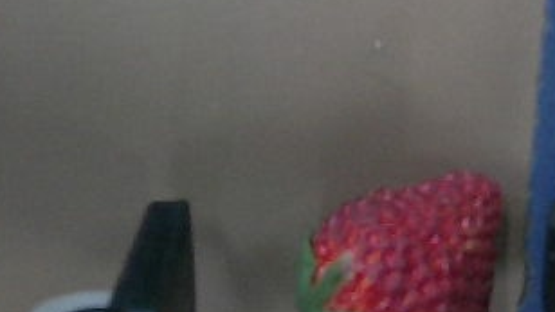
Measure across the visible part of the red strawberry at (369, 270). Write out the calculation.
Physical span ≈ 3.1 cm
Edge pixels: (304, 262), (490, 285)
Span in the image = sqrt((490 - 304)^2 + (285 - 262)^2) = 187 px
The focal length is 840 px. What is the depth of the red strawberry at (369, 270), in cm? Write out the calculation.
Distance from the camera = focal length * physical span / span in the image = 840 * 3.1 / 187 = 13.9 cm
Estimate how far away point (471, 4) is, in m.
0.145
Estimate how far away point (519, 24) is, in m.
0.146
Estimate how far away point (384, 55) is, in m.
0.148
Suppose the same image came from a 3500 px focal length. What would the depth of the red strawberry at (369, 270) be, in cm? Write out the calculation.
Distance from the camera = focal length * physical span / span in the image = 3500 * 3.1 / 187 = 58.0 cm
